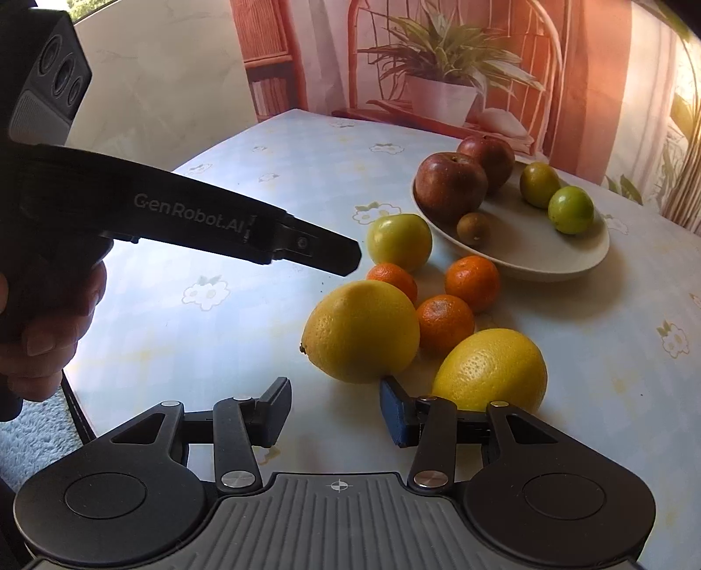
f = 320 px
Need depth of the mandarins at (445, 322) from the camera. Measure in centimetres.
Close to 18.5cm.
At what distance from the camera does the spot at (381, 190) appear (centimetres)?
About 33.7cm.
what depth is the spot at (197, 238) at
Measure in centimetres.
9.0cm, roughly.
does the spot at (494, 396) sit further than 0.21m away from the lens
No
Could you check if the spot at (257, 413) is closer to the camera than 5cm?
No
